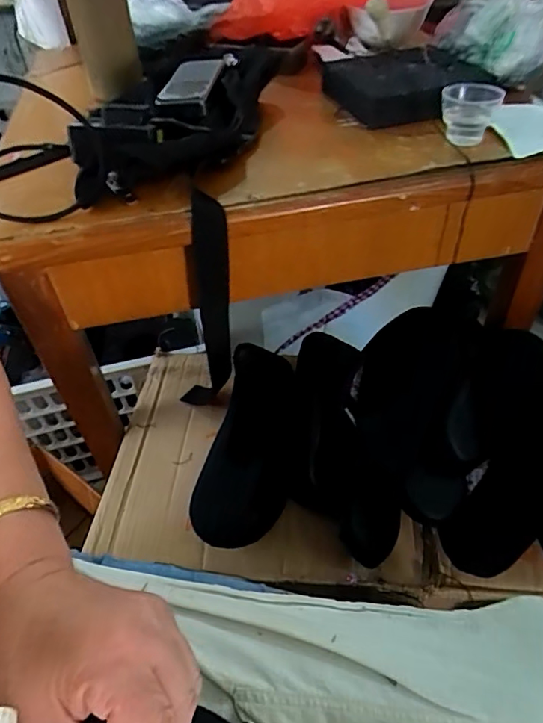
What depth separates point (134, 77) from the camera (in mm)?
632

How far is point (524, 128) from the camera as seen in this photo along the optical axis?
1.704 ft

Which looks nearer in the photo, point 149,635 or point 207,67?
point 149,635

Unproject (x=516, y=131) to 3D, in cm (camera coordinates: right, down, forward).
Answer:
(25.2, -23.7, 51.8)

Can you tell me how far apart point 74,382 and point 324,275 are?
11.82 inches

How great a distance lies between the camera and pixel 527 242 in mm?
560

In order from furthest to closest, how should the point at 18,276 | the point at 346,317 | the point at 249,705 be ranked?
the point at 346,317 > the point at 18,276 > the point at 249,705

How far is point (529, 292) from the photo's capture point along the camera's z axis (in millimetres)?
620

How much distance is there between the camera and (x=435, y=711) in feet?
0.93

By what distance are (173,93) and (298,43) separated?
10.36 inches

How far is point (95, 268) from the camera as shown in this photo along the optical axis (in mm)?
476

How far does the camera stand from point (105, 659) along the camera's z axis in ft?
0.69

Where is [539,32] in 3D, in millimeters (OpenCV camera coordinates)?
(291, -357, 546)

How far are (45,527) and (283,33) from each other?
0.70 metres

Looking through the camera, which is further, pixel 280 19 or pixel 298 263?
pixel 280 19

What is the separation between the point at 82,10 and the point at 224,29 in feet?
0.71

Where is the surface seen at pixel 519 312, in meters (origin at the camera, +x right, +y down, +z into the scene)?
(0.310, -0.061, 0.629)

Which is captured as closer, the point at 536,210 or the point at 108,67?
the point at 536,210

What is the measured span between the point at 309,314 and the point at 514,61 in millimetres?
622

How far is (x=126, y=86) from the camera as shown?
0.63 meters

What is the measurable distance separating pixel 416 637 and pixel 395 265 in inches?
13.98

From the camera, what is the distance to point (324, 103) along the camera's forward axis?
595 mm

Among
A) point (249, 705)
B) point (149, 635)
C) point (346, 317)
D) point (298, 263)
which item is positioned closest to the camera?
point (149, 635)
